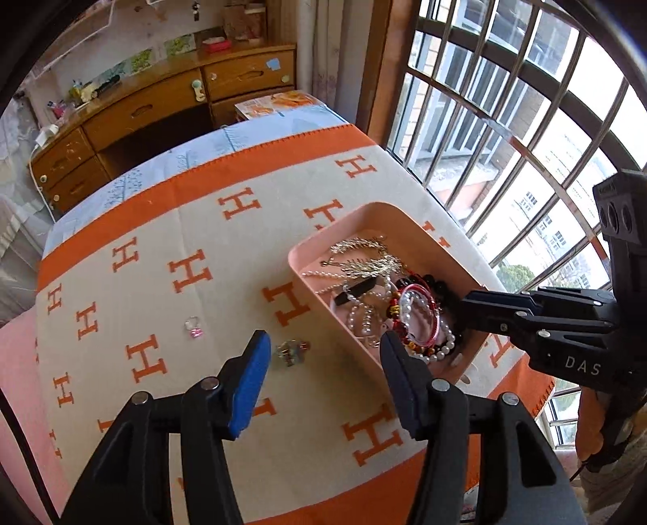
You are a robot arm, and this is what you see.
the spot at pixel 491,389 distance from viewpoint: 20.0 cm
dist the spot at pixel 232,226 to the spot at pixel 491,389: 34.8 cm
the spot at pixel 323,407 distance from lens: 19.5 cm
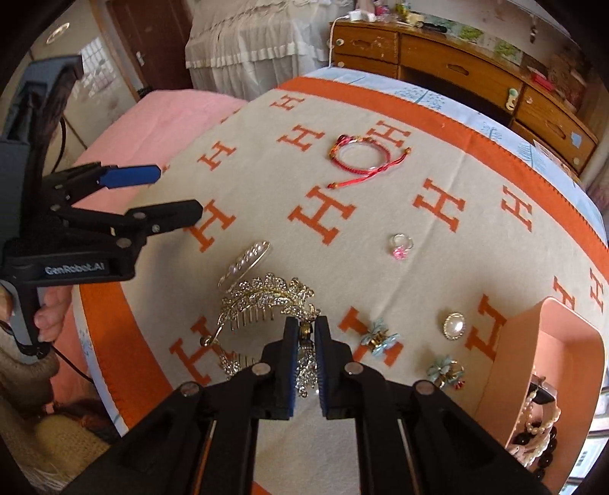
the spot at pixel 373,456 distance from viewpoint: 3.8 cm
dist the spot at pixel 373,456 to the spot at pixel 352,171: 21.8 cm
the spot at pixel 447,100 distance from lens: 27.7 cm
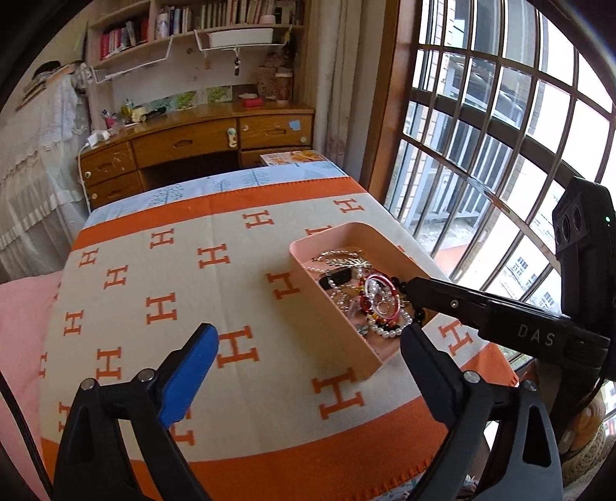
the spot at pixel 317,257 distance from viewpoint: 33.5 cm
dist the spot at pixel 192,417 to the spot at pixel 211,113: 111.2 cm
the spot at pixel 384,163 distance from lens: 87.6 cm
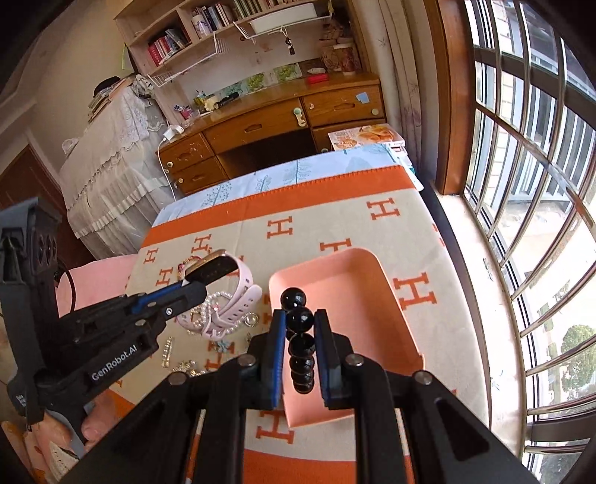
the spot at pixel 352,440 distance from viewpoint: 17.2 cm
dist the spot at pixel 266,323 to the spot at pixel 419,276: 20.5 cm
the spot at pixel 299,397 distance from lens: 20.7 cm
